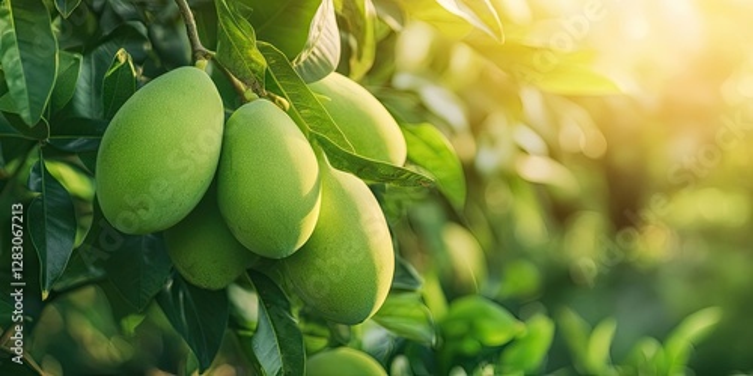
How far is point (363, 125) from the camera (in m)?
1.306
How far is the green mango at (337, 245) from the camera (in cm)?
125.0
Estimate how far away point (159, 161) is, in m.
1.210
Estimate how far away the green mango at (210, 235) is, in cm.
126.7
